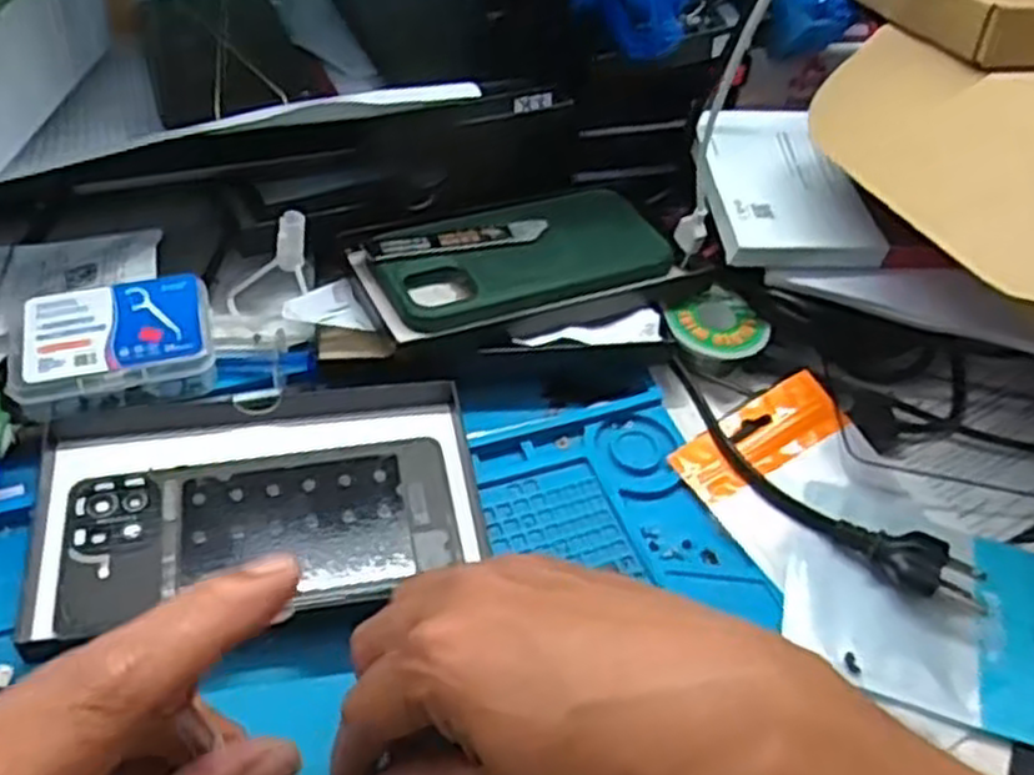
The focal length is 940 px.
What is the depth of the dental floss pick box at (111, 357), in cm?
42.5
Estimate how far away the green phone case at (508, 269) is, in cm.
48.9
